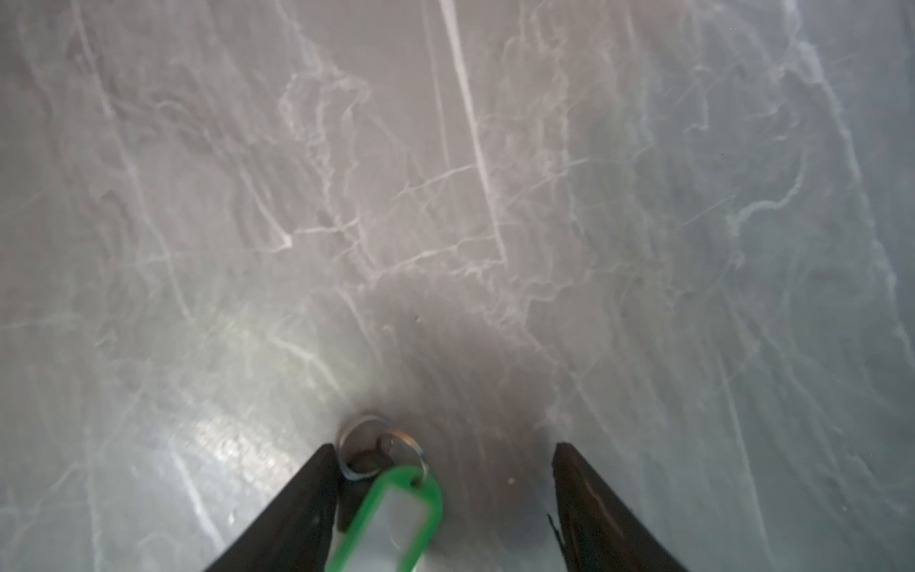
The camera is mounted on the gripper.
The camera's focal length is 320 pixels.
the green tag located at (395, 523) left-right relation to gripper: Left.
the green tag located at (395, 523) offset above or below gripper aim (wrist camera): Down 0.014 m.
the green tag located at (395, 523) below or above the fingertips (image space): Below.
